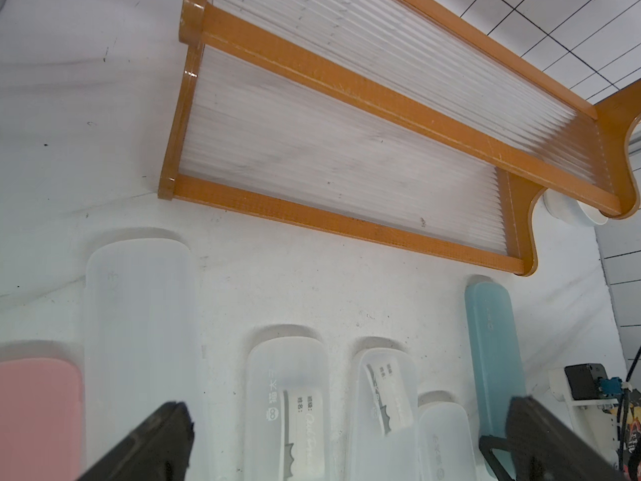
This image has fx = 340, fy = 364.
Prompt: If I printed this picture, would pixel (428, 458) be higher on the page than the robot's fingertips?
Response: No.

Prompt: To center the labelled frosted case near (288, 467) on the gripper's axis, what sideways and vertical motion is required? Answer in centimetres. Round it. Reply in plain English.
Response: To line the gripper up with the labelled frosted case near (288, 467) in its own frame, it should move 4 centimetres to the left and 22 centimetres down.

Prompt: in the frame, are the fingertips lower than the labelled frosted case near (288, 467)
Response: No.

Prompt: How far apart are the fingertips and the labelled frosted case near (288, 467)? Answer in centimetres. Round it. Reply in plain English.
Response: Distance from the claw tips to the labelled frosted case near (288, 467) is estimated at 25 centimetres.

